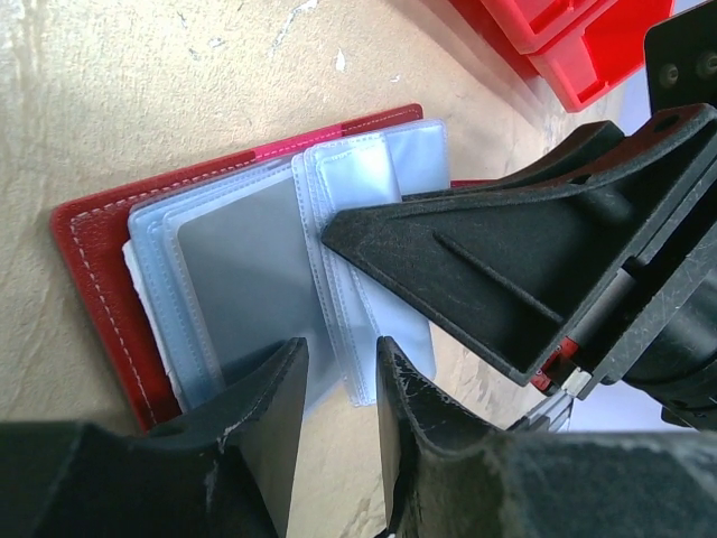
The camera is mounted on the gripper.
1. From the camera's viewpoint, is pixel (359, 314) closer in than pixel (548, 42)? (yes/no)
yes
2. From the camera's viewpoint, is pixel (416, 67) closer in than pixel (402, 215)? (yes/no)
no
3. From the camera's viewpoint, is pixel (640, 474) closer in than pixel (65, 235)? (yes/no)
yes
